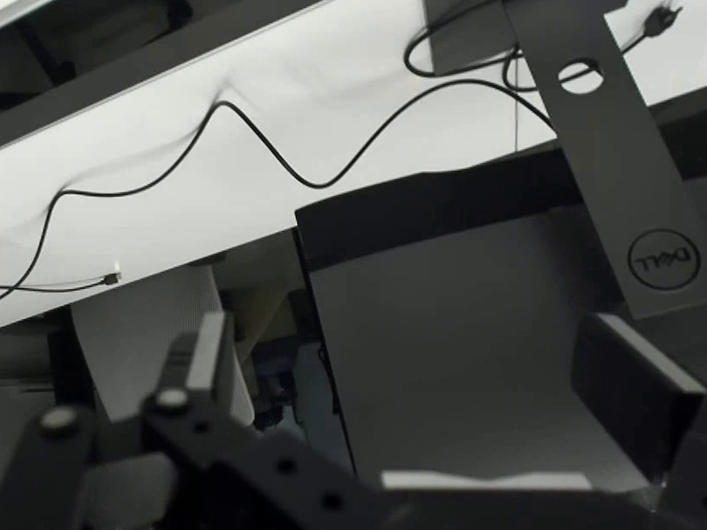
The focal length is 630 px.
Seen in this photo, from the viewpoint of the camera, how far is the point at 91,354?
167.2 centimetres

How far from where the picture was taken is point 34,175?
78.4 centimetres

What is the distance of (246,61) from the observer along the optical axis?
2.199ft

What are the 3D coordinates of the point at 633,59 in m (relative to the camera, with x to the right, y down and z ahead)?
(0.404, -0.299, 0.968)

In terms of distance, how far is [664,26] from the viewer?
86.0 cm

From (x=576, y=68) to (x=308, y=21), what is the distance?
27.4cm

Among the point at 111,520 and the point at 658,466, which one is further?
the point at 658,466

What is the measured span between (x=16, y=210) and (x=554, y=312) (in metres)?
0.729

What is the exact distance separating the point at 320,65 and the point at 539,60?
0.234 meters

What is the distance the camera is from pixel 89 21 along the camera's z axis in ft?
1.802

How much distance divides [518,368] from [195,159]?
19.94 inches

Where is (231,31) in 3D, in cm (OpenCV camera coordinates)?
(-12.1, -23.2, 61.5)

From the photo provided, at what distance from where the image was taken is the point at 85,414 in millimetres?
102

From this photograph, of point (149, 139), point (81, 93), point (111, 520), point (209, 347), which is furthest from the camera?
point (149, 139)

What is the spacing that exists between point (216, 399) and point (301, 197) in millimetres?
1034

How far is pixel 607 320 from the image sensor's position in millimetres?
162

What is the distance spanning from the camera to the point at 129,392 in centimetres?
163.1

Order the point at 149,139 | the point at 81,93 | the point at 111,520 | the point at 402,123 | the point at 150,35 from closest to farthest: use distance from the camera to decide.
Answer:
the point at 111,520 < the point at 150,35 < the point at 81,93 < the point at 149,139 < the point at 402,123

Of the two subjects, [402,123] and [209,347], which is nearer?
[209,347]

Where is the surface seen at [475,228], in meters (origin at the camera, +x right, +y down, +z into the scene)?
(0.129, -0.039, 0.694)

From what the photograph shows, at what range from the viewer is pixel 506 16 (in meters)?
0.727

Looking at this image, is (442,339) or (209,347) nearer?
(209,347)

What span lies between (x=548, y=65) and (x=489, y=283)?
22.5cm
